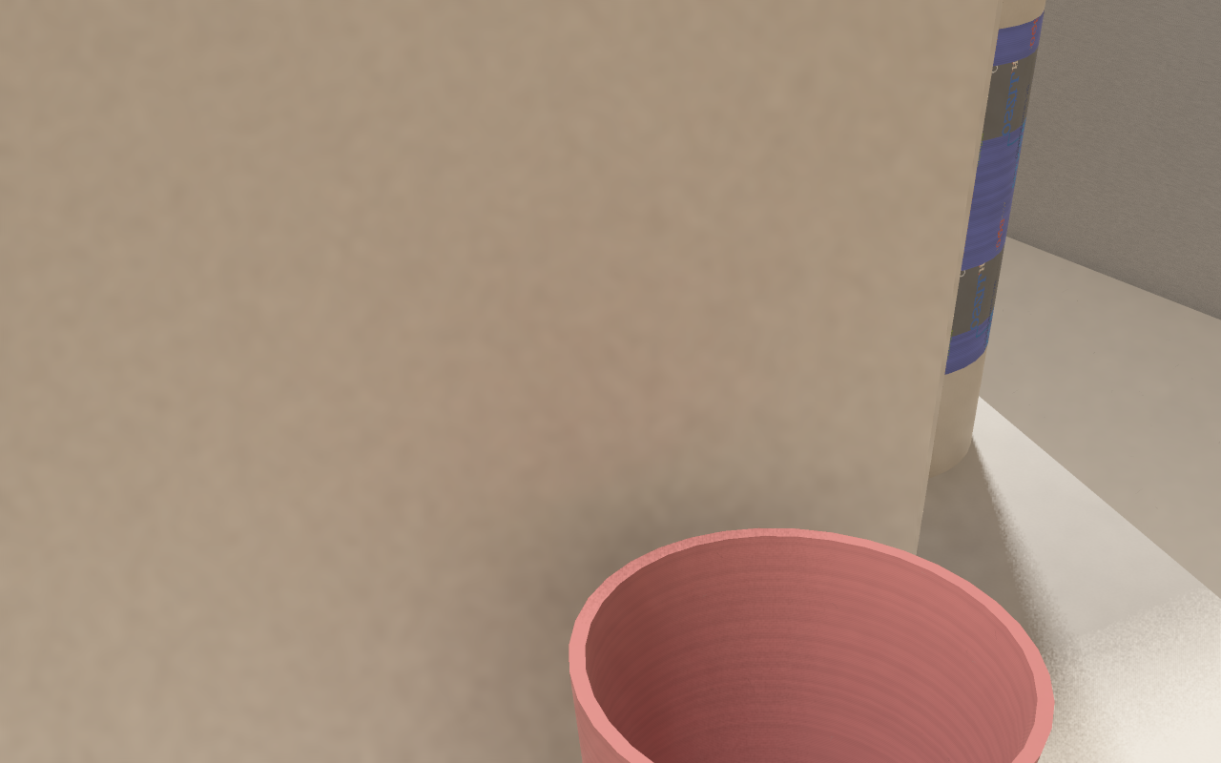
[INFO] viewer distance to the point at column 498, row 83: 27 cm.
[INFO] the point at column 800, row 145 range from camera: 32 cm.
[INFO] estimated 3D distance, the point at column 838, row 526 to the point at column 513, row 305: 12 cm.
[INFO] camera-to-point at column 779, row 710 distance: 34 cm.
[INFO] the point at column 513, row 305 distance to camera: 30 cm.
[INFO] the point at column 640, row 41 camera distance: 29 cm.
